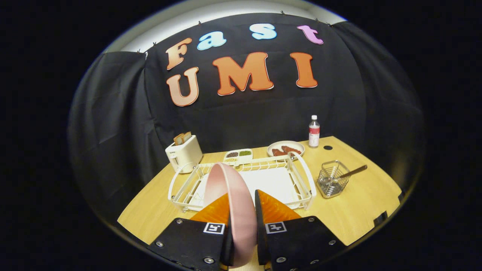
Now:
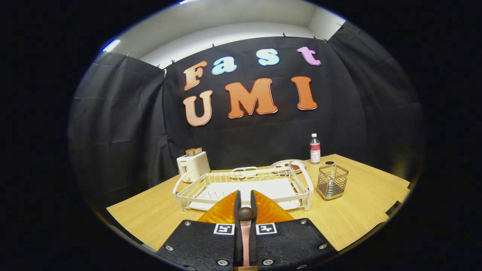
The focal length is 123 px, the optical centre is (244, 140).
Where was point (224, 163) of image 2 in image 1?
[216, 145]
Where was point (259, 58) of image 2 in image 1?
[253, 32]
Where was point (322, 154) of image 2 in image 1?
[320, 137]
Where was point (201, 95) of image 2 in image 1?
[185, 72]
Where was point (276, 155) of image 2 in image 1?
[272, 135]
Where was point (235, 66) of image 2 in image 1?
[224, 40]
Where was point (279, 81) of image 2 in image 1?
[276, 55]
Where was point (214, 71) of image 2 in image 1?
[199, 47]
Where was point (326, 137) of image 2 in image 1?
[325, 116]
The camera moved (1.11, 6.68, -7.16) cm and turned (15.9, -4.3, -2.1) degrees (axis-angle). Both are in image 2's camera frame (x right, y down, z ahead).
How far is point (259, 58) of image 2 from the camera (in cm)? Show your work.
Same point in image 1: (253, 32)
Lens distortion: too large to triangulate
Depth by eye ≈ 76.2 cm
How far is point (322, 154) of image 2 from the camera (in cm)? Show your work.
Same point in image 1: (320, 137)
Lens distortion: too large to triangulate
Depth by eye ≈ 75.5 cm
